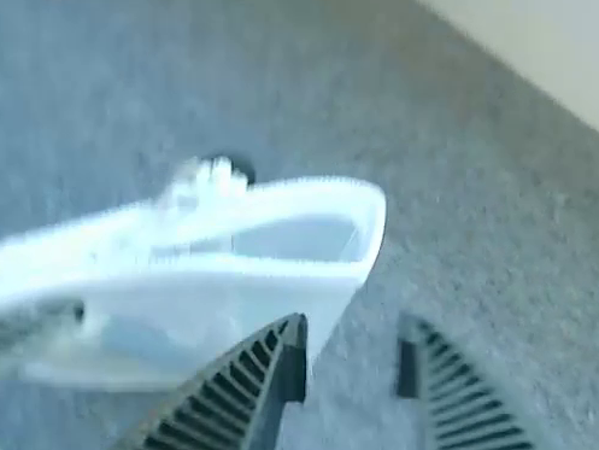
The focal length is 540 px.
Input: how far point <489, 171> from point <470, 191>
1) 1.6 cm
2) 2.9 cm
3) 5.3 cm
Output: 2)
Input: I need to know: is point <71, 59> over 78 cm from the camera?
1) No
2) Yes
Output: 1)
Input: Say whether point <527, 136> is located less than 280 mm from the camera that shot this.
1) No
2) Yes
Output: 1)
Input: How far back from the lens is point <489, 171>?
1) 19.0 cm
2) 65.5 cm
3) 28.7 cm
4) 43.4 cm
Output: 4)
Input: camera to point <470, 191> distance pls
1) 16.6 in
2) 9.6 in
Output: 1)
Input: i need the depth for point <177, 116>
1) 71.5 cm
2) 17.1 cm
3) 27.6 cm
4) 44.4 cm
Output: 4)
